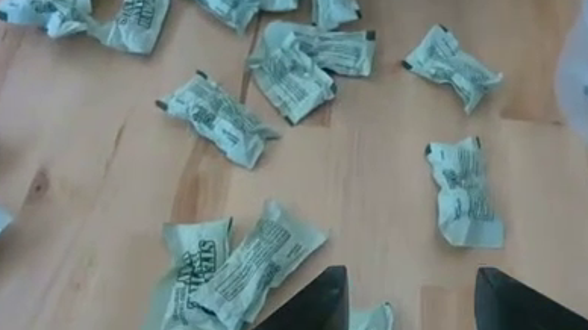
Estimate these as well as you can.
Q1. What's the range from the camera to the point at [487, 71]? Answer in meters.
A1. 0.250 m

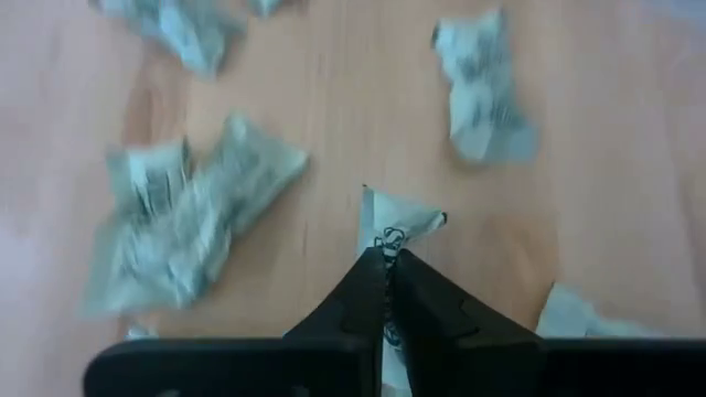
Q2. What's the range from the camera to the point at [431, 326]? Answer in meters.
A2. 0.066 m

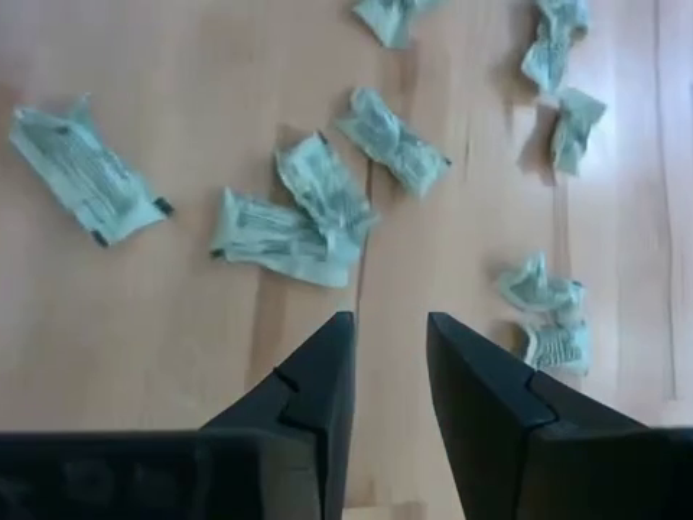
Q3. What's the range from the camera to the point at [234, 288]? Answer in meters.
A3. 0.183 m

